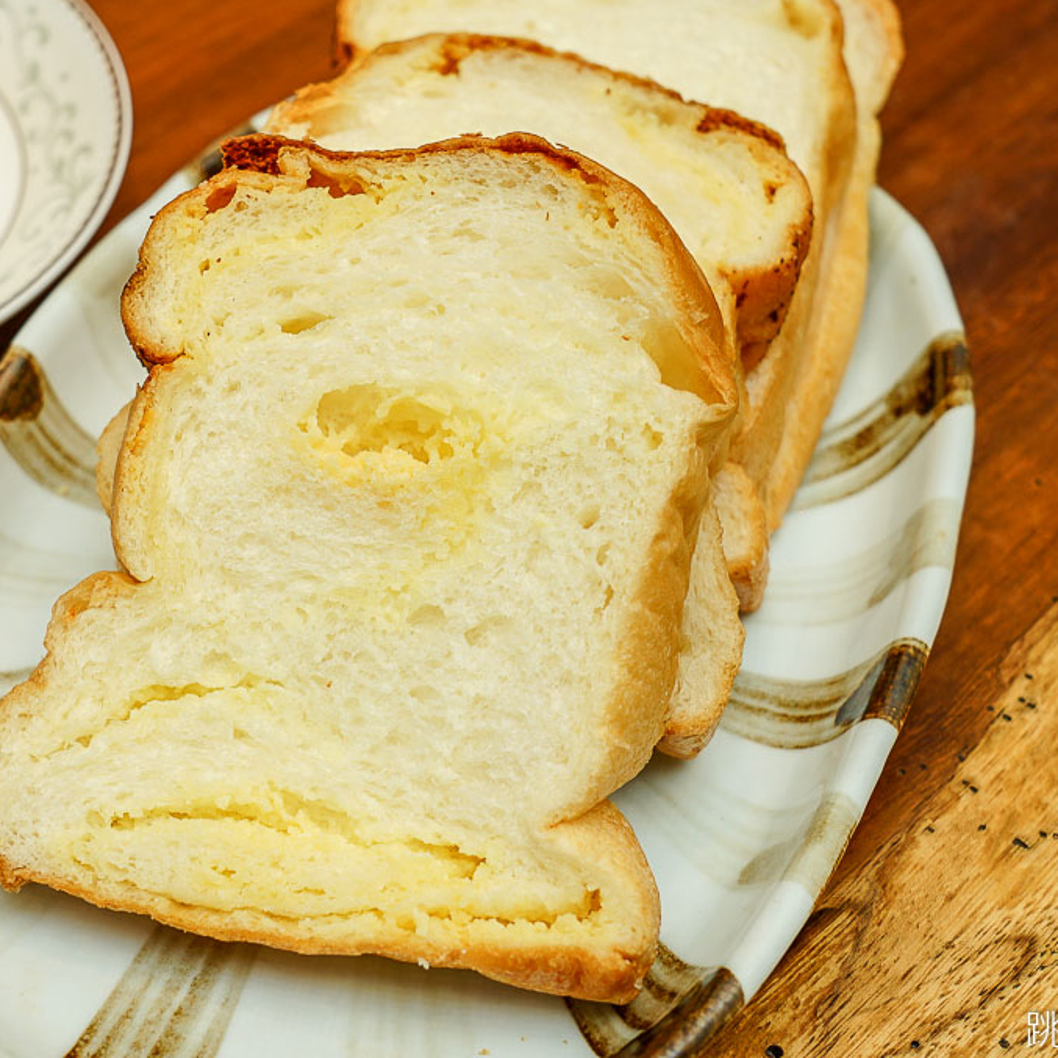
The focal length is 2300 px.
In the real scene, the bread slice located at 380,571 and pixel 393,591 are separated by 4 millimetres, point to point.
Straight-line distance, pixel 260,799 to pixel 549,650: 49 millimetres.
The estimated depth of the bread slice located at 380,571 from the camera is 353 millimetres.
The range from the camera to pixel 260,799 is 347 millimetres.
